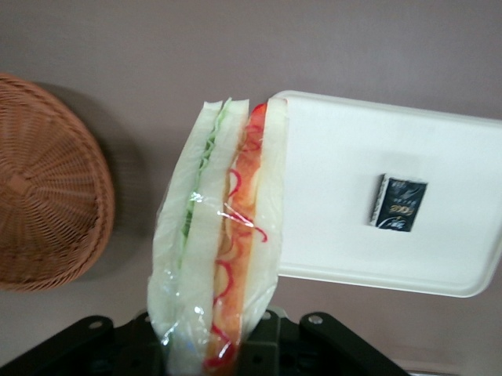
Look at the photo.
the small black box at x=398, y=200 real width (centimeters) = 5.7
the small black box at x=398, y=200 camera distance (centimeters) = 41.3
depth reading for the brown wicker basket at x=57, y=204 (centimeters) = 43.0
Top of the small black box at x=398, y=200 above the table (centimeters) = 2.7
